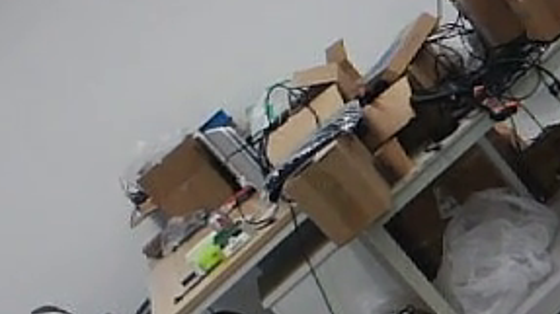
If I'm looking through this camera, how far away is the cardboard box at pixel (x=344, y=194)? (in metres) Depth: 2.447 m.
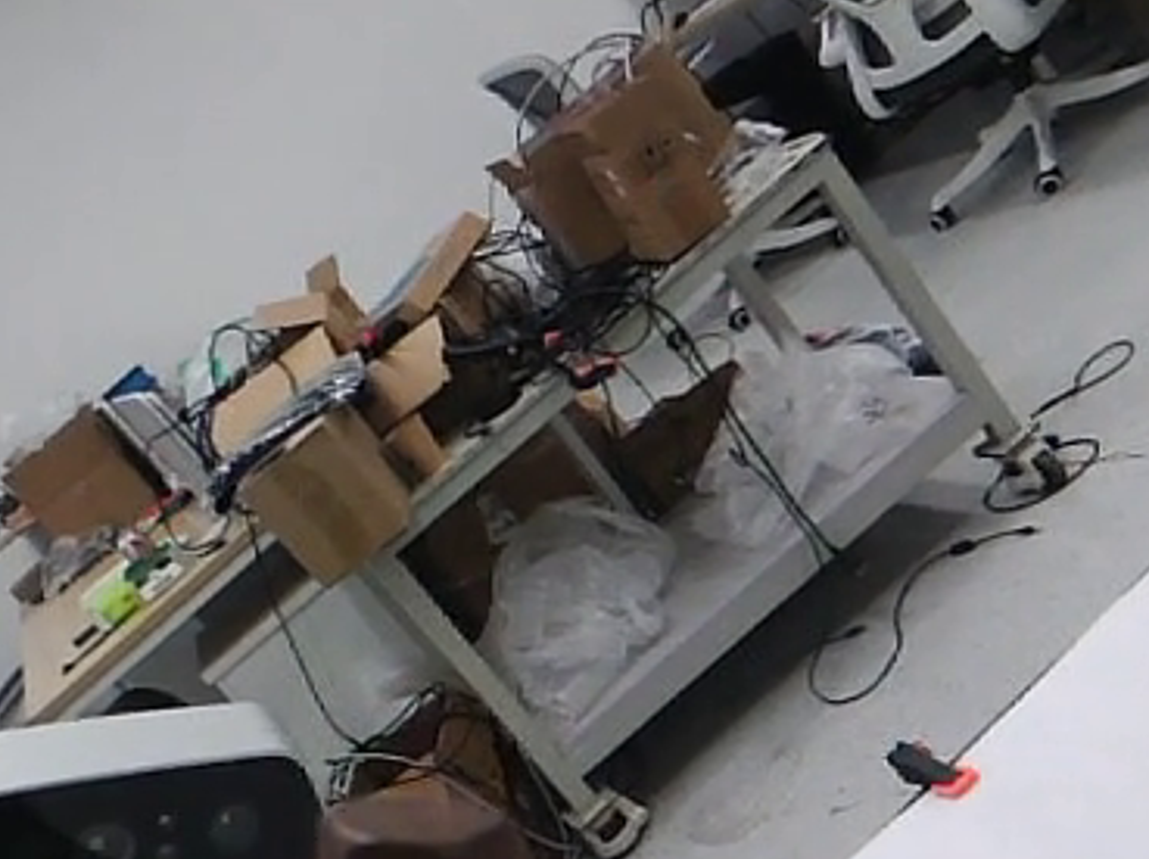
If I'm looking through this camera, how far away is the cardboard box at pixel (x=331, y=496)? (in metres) Depth: 2.437 m.
